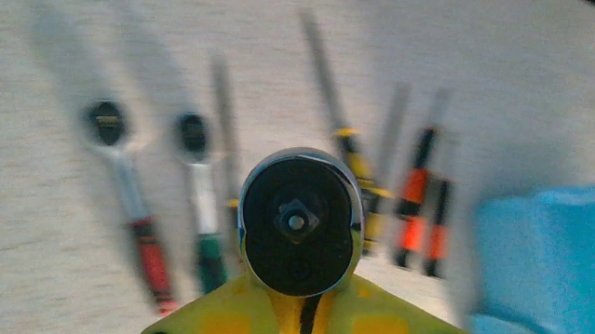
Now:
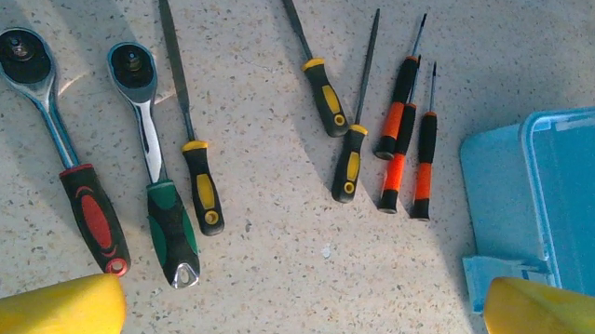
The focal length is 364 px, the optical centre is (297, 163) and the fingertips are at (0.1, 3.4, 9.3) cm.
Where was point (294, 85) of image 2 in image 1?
[327, 150]
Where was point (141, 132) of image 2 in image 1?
[196, 190]
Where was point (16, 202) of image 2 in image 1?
[88, 244]
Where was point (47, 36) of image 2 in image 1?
[125, 103]
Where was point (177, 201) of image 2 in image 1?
[222, 252]
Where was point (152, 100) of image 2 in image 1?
[208, 162]
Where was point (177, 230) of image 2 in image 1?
[223, 277]
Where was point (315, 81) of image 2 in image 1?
[346, 147]
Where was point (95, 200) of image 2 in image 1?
[155, 248]
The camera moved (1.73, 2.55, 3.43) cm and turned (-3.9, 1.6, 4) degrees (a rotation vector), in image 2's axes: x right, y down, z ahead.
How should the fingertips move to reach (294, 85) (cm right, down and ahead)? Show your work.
In image 1: (327, 150)
Lens distortion: small
Without the rotation = (327, 150) rotated by (3.9, -1.6, -4) degrees = (315, 123)
Disparity in y = 123 - 85 = 38 px
Pixels from centre = 123 - 163 = -40 px
Depth = (focal length * move down - pixels from centre * move ahead) / disparity = (364 * 2.55 - (-40) * 3.43) / 38 = (928.2 - (-137.2)) / 38 = 1065.4 / 38 = 28.0 cm
Right of the camera = (x - centre x) * depth / focal length = (294 - 297) * 28.0 / 364 = -0.2 cm
Down from the camera = (y - centre y) * depth / focal length = (85 - 163) * 28.0 / 364 = -6.0 cm
Offset = (right, down, depth) - fingertips = (-0.2, -6.0, 28.0) - (0.1, 3.4, 9.3) = (-0.3, -9.4, 18.7) cm
Between the fingers? no
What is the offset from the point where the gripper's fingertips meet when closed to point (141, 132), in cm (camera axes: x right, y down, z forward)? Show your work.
In image 1: (196, 190)
Lens distortion: small
Without the rotation = (196, 190) rotated by (3.9, -1.6, -4) degrees = (187, 173)
Disparity in x = 187 - 141 = 46 px
Pixels from centre = 187 - 297 = -110 px
Depth = (focal length * move right - pixels from centre * move ahead) / disparity = (364 * 1.73 - (-110) * 3.43) / 46 = (629.72 - (-377.3)) / 46 = 1007.02 / 46 = 21.9 cm
Right of the camera: about -9.6 cm
Down from the camera: about -1.9 cm
Offset = (right, down, depth) - fingertips = (-9.6, -1.9, 21.9) - (0.1, 3.4, 9.3) = (-9.7, -5.3, 12.6) cm
Between the fingers? no
